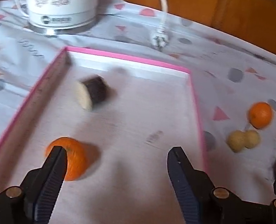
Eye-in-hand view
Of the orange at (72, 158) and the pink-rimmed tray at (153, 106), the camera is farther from the pink-rimmed tray.
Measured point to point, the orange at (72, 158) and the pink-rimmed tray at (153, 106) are 13.9 cm apart.
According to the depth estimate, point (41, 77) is 23.8 cm from the camera.
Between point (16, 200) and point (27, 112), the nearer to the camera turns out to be point (16, 200).
